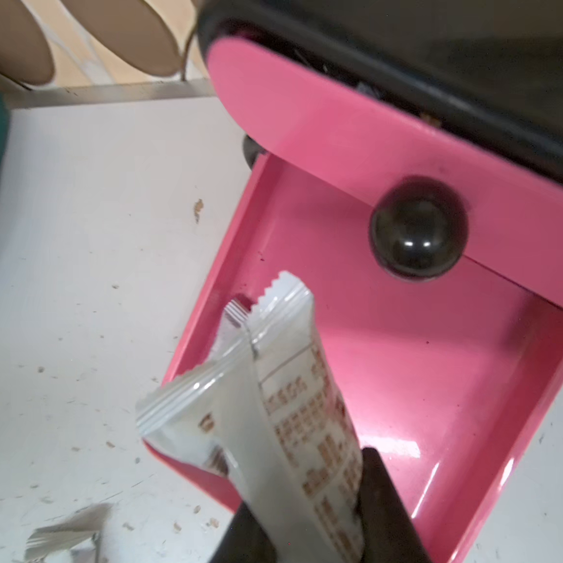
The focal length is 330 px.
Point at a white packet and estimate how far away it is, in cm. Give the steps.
Location: (61, 553)
Edge pixels: (25, 557), (95, 557)
Apparent size = 95 - 25 = 70 px
Real size ≈ 5.0 cm
Depth = focal length · real size / apparent size = 330 · 5.0 / 70 = 23.6 cm
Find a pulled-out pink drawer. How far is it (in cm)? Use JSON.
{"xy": [451, 354], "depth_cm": 18.0}
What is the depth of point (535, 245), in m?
0.10
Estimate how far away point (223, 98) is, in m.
0.12
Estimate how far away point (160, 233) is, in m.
0.28
